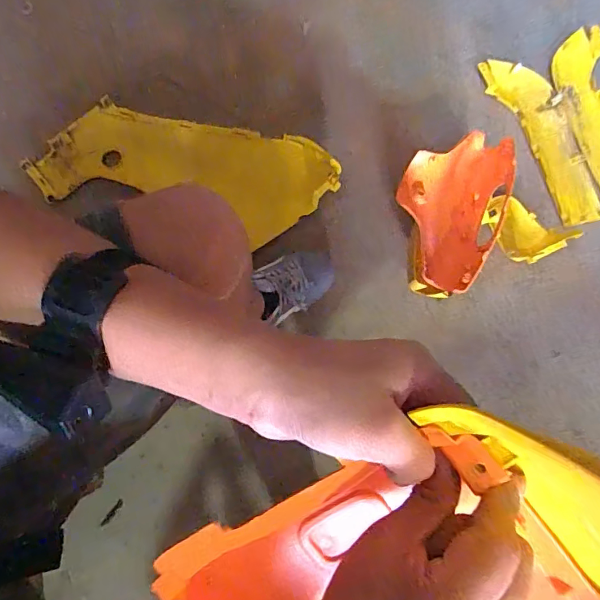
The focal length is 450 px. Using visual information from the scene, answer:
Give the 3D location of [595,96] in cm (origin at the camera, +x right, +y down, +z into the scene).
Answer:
(62.0, -42.6, 98.1)

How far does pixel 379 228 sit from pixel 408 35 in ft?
1.437

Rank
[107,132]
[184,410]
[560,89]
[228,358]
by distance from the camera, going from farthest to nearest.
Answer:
[560,89]
[107,132]
[184,410]
[228,358]

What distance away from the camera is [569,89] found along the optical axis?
998mm

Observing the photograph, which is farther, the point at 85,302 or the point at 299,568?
the point at 299,568

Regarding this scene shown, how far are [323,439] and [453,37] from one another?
1.051m

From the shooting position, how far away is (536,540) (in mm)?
283

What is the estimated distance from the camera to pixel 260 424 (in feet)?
0.773

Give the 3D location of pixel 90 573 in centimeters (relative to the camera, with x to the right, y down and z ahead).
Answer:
(-34.1, 44.5, 70.3)

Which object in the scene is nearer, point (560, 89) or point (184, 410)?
point (184, 410)

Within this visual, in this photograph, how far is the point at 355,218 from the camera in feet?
2.970

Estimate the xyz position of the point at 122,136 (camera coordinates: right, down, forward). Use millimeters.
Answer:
(-362, -332, 913)

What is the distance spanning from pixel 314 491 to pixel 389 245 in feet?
2.222

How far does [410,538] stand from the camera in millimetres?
220

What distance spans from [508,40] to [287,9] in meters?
0.501

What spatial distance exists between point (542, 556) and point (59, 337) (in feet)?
1.036

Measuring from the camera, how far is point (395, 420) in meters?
0.206

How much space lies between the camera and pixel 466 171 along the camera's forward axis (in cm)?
81.3

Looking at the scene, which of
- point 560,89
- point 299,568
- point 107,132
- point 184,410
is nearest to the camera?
point 299,568

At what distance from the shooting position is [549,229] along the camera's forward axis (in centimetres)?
92.4

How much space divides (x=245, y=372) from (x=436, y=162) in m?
0.697

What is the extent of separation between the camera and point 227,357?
0.223m

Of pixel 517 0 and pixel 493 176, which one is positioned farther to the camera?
pixel 517 0
